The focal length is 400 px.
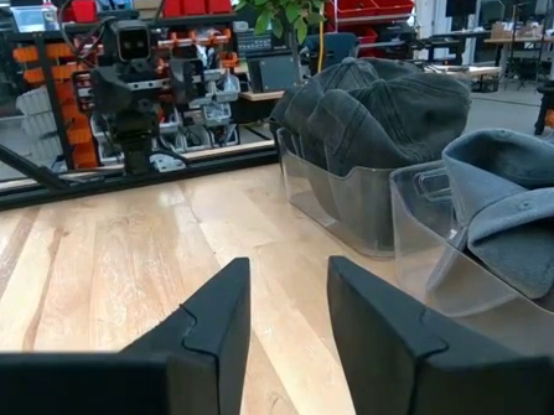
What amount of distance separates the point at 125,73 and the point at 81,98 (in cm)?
7.1

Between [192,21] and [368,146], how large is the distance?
7.274 ft

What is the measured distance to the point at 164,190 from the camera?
702 mm

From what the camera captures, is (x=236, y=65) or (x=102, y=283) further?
(x=236, y=65)

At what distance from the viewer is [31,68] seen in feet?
7.94

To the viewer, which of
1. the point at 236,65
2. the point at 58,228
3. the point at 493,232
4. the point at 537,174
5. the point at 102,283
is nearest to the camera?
the point at 493,232

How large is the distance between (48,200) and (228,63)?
200.9 centimetres

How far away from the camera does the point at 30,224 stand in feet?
1.92

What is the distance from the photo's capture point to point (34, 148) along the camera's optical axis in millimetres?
2794

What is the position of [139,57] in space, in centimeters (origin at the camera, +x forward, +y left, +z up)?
(55.7, 19.9, 21.7)

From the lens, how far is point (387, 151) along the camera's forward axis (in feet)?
1.38

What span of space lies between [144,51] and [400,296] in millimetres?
577

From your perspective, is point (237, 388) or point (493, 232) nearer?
point (237, 388)

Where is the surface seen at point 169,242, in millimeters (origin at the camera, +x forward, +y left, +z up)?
(514, 143, -46)

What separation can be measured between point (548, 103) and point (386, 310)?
14.068ft

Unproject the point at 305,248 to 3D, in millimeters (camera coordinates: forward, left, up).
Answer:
(478, -33, -49)

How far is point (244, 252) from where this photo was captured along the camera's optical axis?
1.575 feet

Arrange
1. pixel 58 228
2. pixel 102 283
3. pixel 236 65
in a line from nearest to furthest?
1. pixel 102 283
2. pixel 58 228
3. pixel 236 65

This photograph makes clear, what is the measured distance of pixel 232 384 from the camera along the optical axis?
0.07 metres

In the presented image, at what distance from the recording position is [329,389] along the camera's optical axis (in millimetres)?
286

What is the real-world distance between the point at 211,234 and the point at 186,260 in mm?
68

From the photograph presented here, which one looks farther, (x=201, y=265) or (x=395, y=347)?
(x=201, y=265)

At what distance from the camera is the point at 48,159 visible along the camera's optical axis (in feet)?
9.29
